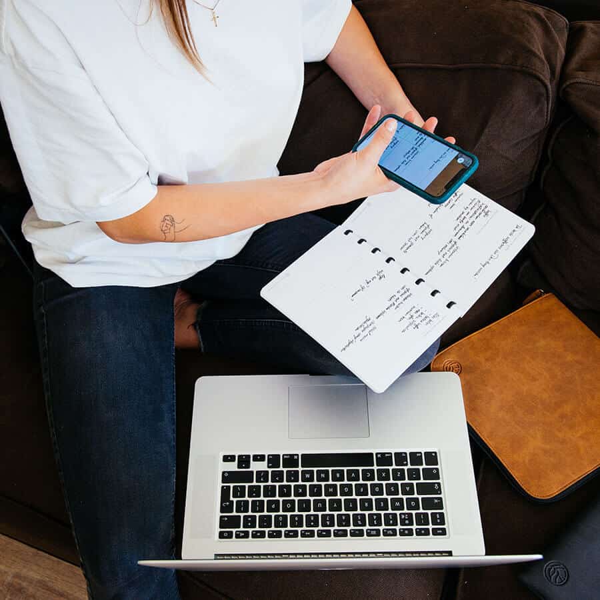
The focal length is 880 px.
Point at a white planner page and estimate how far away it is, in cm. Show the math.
Location: (362, 306)
Endpoints: (287, 269), (433, 342)
Apparent span = √((433 − 287)² + (342 − 269)²) = 163 px
Physical span ≈ 20.2 cm
Depth = focal length × physical span / apparent span = 880 × 20.2 / 163 = 109.1 cm
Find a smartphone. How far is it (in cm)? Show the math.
Location: (423, 160)
Endpoints: (365, 133), (464, 181)
Apparent span = √((464 − 365)² + (181 − 133)²) = 110 px
Physical span ≈ 13.5 cm
Depth = focal length × physical span / apparent span = 880 × 13.5 / 110 = 108.0 cm
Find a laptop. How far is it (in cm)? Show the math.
Location: (329, 475)
Endpoints: (189, 472), (473, 479)
Apparent span = √((473 − 189)² + (479 − 472)²) = 284 px
Physical span ≈ 35.4 cm
Depth = focal length × physical span / apparent span = 880 × 35.4 / 284 = 109.7 cm
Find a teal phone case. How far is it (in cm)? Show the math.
Location: (408, 183)
Endpoints: (365, 134), (461, 183)
Apparent span = √((461 − 365)² + (183 − 134)²) = 108 px
Physical span ≈ 13.1 cm
Depth = focal length × physical span / apparent span = 880 × 13.1 / 108 = 106.7 cm
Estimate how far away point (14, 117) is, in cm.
92.6
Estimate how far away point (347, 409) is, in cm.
114.5
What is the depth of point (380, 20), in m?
1.249
